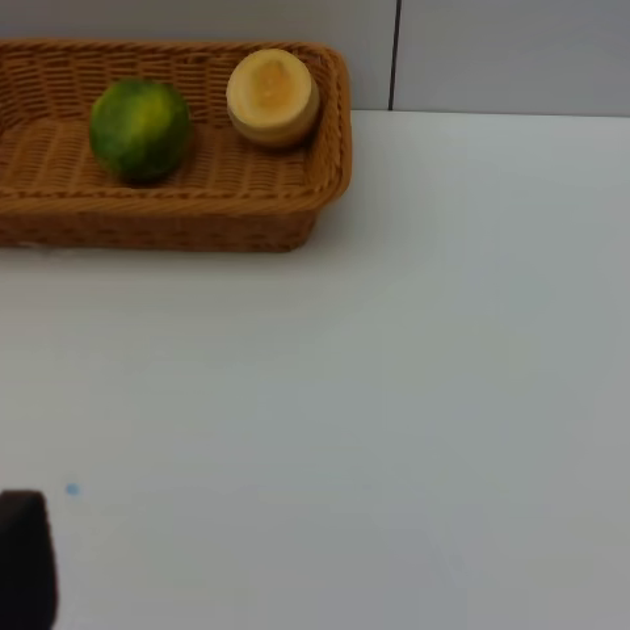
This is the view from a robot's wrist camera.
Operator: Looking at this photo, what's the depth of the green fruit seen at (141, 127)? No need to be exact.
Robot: Close to 21 inches.
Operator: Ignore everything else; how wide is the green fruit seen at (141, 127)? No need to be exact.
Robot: The green fruit seen at (141, 127): about 3 inches.
